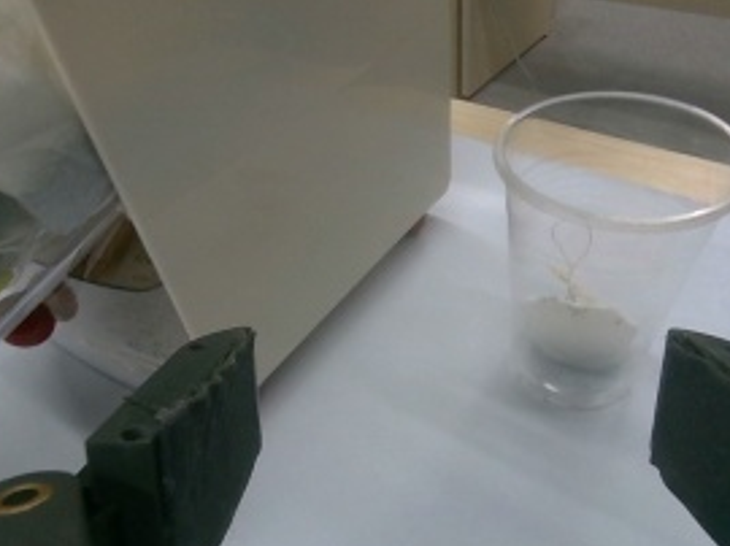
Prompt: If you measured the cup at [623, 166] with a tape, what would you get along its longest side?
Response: The length of the cup at [623, 166] is about 95 millimetres.

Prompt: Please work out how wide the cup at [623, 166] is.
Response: The true width of the cup at [623, 166] is 60 millimetres.

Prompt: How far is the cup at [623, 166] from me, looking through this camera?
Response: Looking through the camera, the cup at [623, 166] is about 200 millimetres away.

